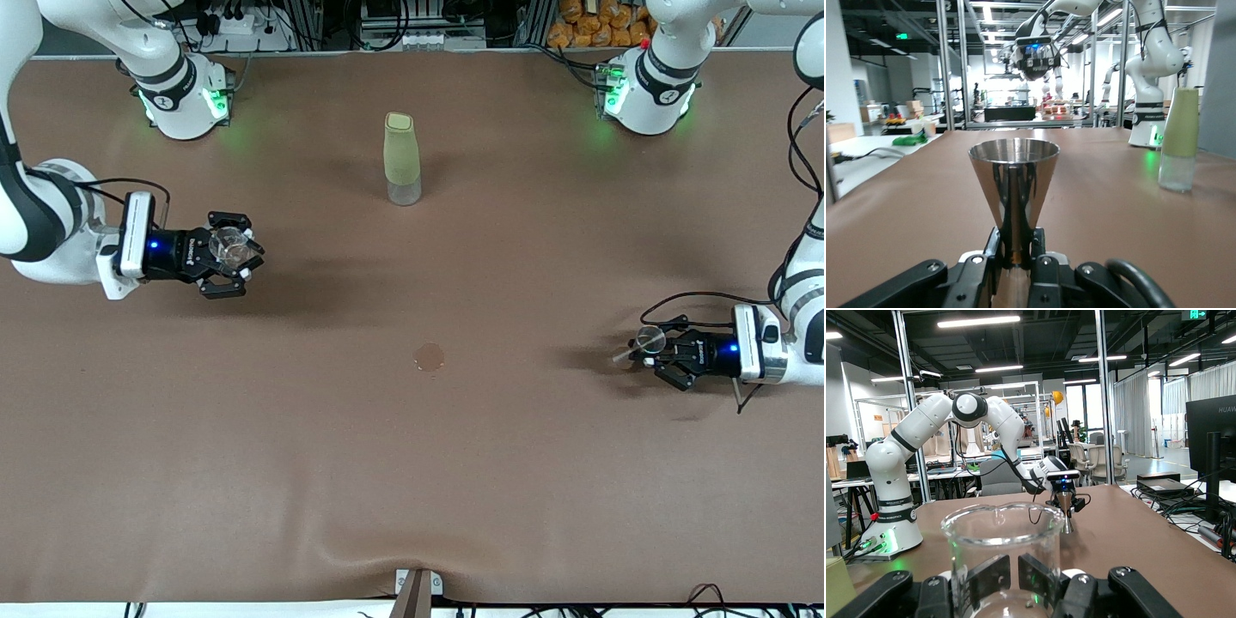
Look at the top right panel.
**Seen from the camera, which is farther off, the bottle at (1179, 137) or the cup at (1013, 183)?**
bottle

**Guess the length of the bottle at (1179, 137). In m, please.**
0.231

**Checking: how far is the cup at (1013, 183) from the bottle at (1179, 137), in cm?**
54.9

